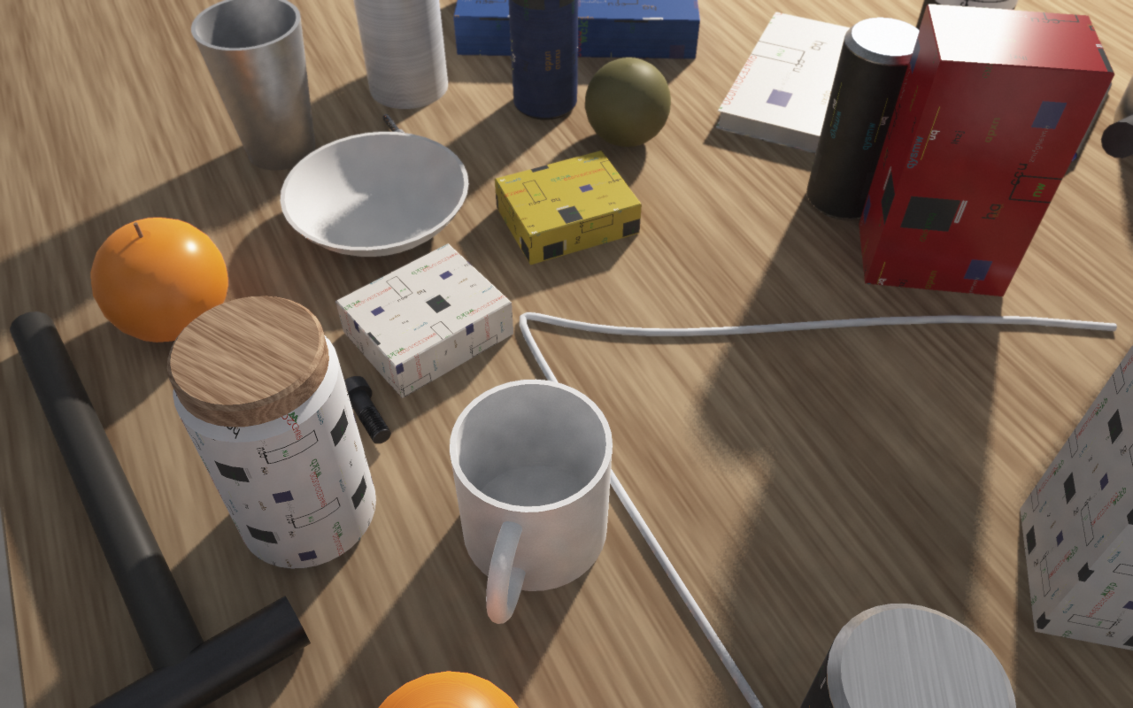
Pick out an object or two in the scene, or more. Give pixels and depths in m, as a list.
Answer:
- hammer (140, 553): 0.474 m
- bowl (374, 193): 0.695 m

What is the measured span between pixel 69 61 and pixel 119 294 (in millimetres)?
391

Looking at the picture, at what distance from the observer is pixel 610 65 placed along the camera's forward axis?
70.2 cm

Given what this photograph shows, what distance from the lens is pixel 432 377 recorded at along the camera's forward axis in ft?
1.896

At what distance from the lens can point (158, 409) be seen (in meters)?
0.566

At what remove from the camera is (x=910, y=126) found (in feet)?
1.833

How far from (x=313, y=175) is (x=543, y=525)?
0.367 metres

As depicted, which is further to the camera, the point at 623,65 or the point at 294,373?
the point at 623,65

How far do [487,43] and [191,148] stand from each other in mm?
265

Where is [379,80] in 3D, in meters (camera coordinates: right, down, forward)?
(-0.153, -0.223, 0.760)

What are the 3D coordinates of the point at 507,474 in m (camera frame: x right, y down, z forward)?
(-0.034, 0.069, 0.530)

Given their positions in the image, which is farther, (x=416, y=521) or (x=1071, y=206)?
(x=1071, y=206)

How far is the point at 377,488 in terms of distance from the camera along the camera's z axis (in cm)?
52.9

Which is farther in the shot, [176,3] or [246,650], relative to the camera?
[176,3]

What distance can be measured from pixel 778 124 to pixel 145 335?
0.484m

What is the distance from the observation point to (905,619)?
0.347 meters

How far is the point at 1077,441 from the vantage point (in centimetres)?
45.8

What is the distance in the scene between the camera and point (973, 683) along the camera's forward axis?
1.087 feet
